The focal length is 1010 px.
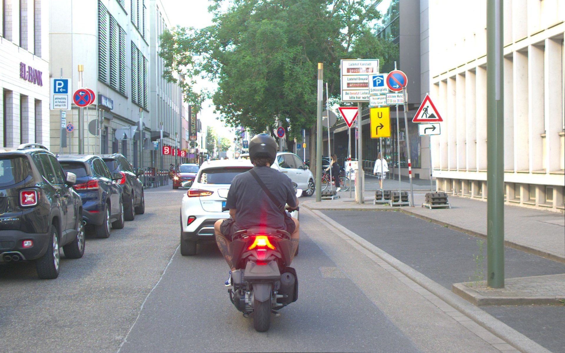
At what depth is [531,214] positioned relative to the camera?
22777mm

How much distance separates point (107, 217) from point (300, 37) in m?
31.8

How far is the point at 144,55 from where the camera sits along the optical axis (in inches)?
2802

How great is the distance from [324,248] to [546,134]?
875cm

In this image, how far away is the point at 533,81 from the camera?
81.9 feet

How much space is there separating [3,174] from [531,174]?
15.7 metres

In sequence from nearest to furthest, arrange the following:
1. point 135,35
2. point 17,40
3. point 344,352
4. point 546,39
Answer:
point 344,352 → point 546,39 → point 17,40 → point 135,35

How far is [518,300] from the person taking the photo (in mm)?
10167

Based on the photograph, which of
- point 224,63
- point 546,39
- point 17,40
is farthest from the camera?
point 224,63

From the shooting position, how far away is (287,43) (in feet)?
156

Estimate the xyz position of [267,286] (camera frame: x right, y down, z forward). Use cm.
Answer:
(-11, 93, 830)

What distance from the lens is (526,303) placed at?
9981 millimetres

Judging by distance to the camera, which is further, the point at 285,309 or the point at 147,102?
the point at 147,102

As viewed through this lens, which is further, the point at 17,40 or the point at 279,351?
the point at 17,40

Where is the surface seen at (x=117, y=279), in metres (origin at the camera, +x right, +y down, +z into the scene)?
(-2.07, 1.35, 12.79)

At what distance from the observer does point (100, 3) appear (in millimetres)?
49678

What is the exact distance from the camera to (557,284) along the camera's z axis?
11217mm

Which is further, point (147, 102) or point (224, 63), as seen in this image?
point (147, 102)

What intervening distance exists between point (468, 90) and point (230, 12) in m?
23.8

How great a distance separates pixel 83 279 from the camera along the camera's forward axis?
1287 centimetres

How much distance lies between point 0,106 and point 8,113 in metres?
0.40

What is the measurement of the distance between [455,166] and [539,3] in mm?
11035

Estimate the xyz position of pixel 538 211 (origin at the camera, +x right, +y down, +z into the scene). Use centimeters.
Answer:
(609, 89, 2375)
